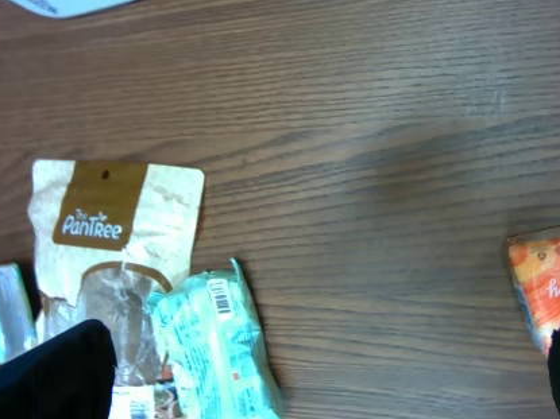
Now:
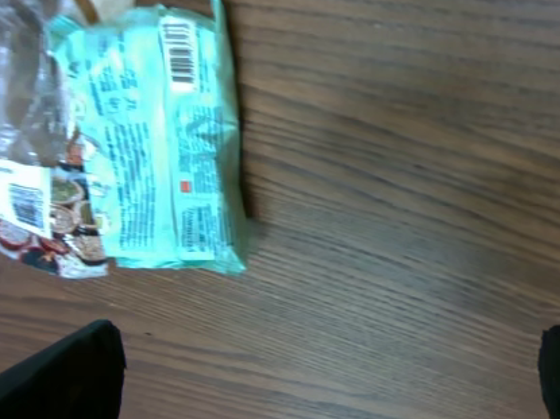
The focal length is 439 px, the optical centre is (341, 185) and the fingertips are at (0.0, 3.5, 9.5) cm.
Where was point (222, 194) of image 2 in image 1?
[259, 376]
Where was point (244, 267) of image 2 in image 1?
out of view
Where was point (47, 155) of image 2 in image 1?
[150, 377]
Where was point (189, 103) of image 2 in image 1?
[230, 324]
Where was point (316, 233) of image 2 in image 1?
[324, 387]
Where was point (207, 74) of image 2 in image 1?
[237, 306]
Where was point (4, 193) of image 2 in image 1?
[126, 409]
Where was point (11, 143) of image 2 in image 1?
[129, 374]
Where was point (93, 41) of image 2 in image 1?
[172, 303]
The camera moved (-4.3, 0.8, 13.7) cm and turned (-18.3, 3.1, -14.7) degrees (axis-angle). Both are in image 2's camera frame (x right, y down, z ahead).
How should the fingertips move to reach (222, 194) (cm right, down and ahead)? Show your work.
In image 1: (259, 376)
Lens distortion: small
Without the rotation = (259, 376) rotated by (18.3, -3.1, 14.7) degrees = (215, 200)
Shift in x = 215 - 222 = -7 px, too small to triangulate
Depth by eye ≈ 19.2 cm
Right of the camera = (x - centre x) · depth / focal length = (222 - 341) · 19.2 / 439 = -5.2 cm
Down from the camera = (y - centre y) · depth / focal length = (194 - 185) · 19.2 / 439 = 0.4 cm
Offset = (right, down, depth) - fingertips = (-5.2, 0.4, 19.2) - (0.0, 3.5, 9.5) = (-5.2, -3.1, 9.7) cm
Is that point where the fingertips would close? no
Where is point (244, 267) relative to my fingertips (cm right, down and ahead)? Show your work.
In image 1: out of view, so can't triangulate
Depth by eye ≈ 21.3 cm
Right of the camera = (x - centre x) · depth / focal length = (244 - 341) · 21.3 / 439 = -4.7 cm
Down from the camera = (y - centre y) · depth / focal length = (267 - 185) · 21.3 / 439 = 4.0 cm
Offset = (right, down, depth) - fingertips = (-4.7, 4.0, 21.3) - (0.0, 3.5, 9.5) = (-4.7, 0.5, 11.8) cm
Is that point where the fingertips would close? no
